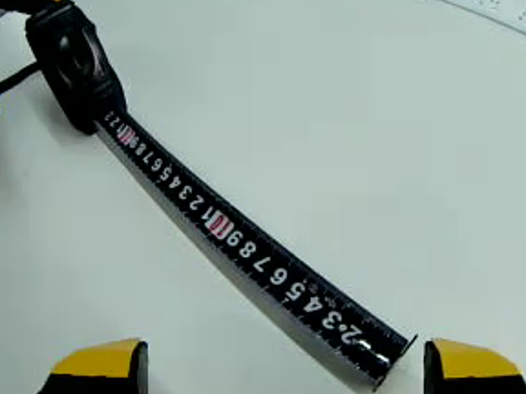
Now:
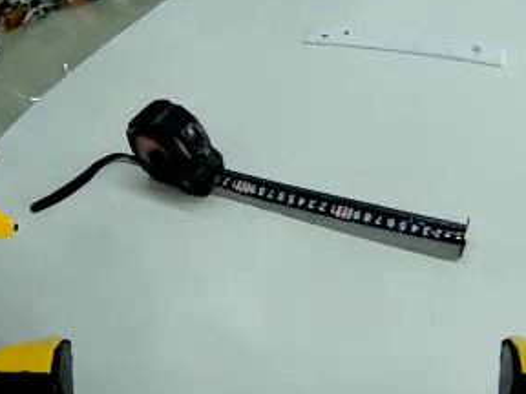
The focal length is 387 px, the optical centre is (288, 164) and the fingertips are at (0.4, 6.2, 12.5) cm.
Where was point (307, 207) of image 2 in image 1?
[177, 195]
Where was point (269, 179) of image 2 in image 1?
[156, 138]
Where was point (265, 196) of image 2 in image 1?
[141, 157]
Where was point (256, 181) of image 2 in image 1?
[142, 134]
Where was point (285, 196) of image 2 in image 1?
[161, 166]
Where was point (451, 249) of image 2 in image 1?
[360, 377]
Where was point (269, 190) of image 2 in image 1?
[148, 151]
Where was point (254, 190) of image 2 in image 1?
[134, 145]
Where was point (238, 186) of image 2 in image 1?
[121, 134]
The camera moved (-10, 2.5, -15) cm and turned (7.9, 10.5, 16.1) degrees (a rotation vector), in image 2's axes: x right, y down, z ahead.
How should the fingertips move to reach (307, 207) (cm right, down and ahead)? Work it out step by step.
Same point in image 1: (177, 195)
Lens distortion: small
Without the rotation = (177, 195) rotated by (-7.9, -10.5, -16.1) degrees = (114, 297)
Parallax in x = 114 - 307 = -193 px
Pixels from centre = 114 - 288 = -174 px
Depth = (focal length * move right - pixels from centre * move ahead) / parallax = (387 * (-10) - (-174) * (-15)) / (-193) = (-3870 - 2610) / (-193) = -6480 / (-193) = 33.6 cm
Right of the camera = (x - centre x) * depth / focal length = (307 - 288) * 33.6 / 387 = 1.6 cm
Down from the camera = (y - centre y) * depth / focal length = (207 - 164) * 33.6 / 387 = 3.7 cm
From the fingertips = (right, down, depth) - fingertips = (1.6, 3.7, 33.6) - (0.4, 6.2, 12.5) = (1.2, -2.5, 21.1) cm
Would the fingertips close on that exact spot? no
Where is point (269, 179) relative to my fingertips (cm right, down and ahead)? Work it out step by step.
Same point in image 1: (156, 138)
Lens distortion: small
Without the rotation = (156, 138) rotated by (-7.9, -10.5, -16.1) degrees = (76, 243)
Parallax in x = 76 - 269 = -193 px
Pixels from centre = 76 - 288 = -212 px
Depth = (focal length * move right - pixels from centre * move ahead) / parallax = (387 * (-10) - (-212) * (-15)) / (-193) = (-3870 - 3180) / (-193) = -7050 / (-193) = 36.5 cm
Right of the camera = (x - centre x) * depth / focal length = (269 - 288) * 36.5 / 387 = -1.8 cm
Down from the camera = (y - centre y) * depth / focal length = (179 - 164) * 36.5 / 387 = 1.4 cm
From the fingertips = (right, down, depth) - fingertips = (-1.8, 1.4, 36.5) - (0.4, 6.2, 12.5) = (-2.2, -4.8, 24.0) cm
Would the fingertips close on that exact spot? no
